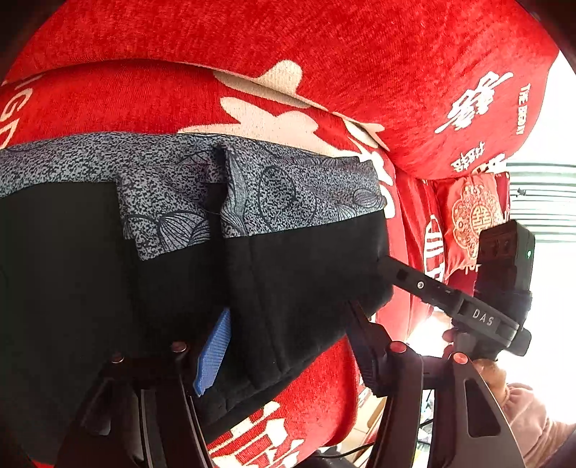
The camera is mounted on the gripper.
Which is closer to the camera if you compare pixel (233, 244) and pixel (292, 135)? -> pixel (233, 244)
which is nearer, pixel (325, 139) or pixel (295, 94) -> pixel (295, 94)
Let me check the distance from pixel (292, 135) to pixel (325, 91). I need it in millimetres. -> 62 millimeters
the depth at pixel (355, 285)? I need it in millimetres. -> 178 millimeters
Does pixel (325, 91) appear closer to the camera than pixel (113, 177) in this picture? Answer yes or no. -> no
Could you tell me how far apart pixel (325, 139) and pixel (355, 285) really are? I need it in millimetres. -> 181 millimeters
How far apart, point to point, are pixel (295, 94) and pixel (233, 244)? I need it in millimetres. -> 176 millimeters
